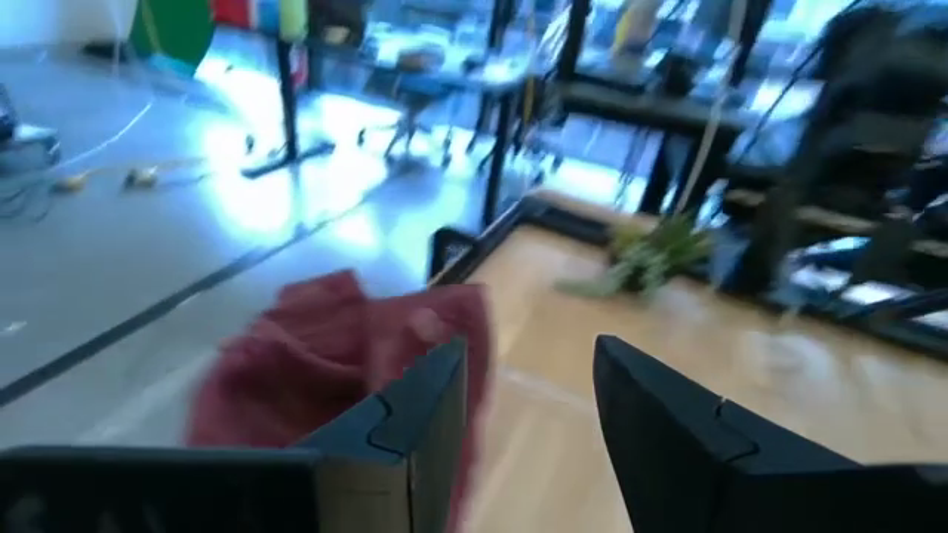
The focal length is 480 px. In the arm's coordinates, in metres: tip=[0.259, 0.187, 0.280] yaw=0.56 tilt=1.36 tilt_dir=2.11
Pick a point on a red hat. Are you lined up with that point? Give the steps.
Red hat: pixel (319, 363)
Spot straight below the gripper: below the picture
Gap right in the picture ≈ -0.083 m
Gap up in the picture ≈ 0.110 m
Picture right, in the arm's axes = (cos(yaw), sin(yaw)) = (cos(0.56), sin(0.56)) = (0.847, 0.531)
Picture up, in the arm's axes = (-sin(yaw), cos(yaw)) = (-0.531, 0.847)
Move = gap right · picture right + gap up · picture up = -0.083 · (0.847, 0.531) + 0.110 · (-0.531, 0.847) = (-0.129, 0.049) m
Target = tip + move = (0.259, 0.187) + (-0.129, 0.049) = (0.130, 0.236) m
Distance to move = √((-0.129)² + 0.049²) = 0.138 m
Lined up (within 0.02 m)? 0.138 ≥ 0.02, so no
